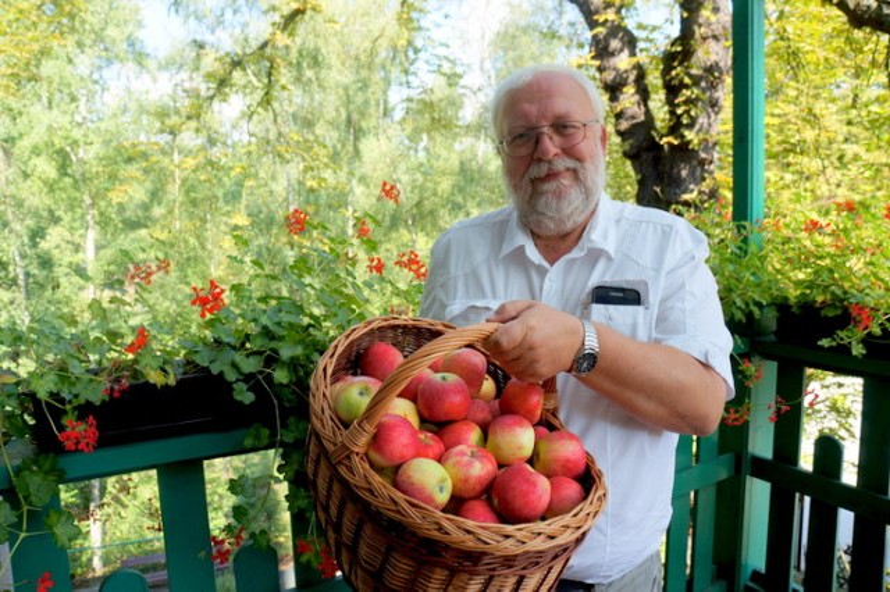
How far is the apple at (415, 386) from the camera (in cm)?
106.6
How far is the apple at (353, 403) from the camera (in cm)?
96.3
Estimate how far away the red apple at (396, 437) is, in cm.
88.4
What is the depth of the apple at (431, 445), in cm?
92.7
